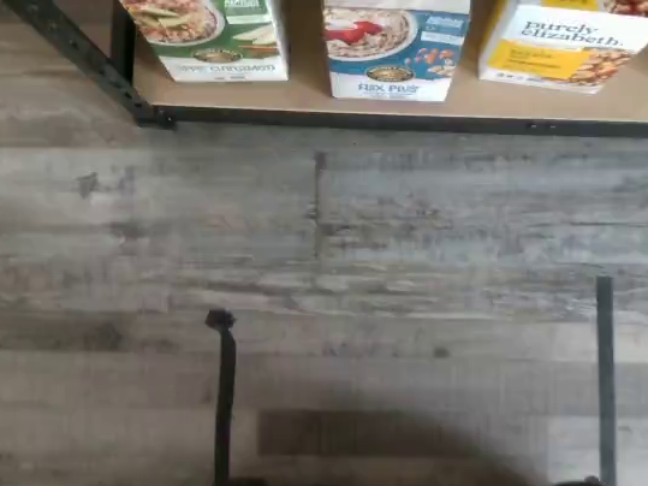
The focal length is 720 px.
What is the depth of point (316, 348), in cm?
88.6
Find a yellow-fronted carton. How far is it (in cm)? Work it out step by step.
Position in the image: (571, 41)
Edge pixels: (483, 46), (646, 46)
Size in pixels = 646 - 483 = 163 px
Actual size ≈ 15.7 cm
Depth = focal length · actual size / size in pixels = 720 · 15.7 / 163 = 69.3 cm
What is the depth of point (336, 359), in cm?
88.5
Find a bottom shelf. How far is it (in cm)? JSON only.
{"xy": [324, 117], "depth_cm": 84.0}
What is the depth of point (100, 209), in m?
0.894
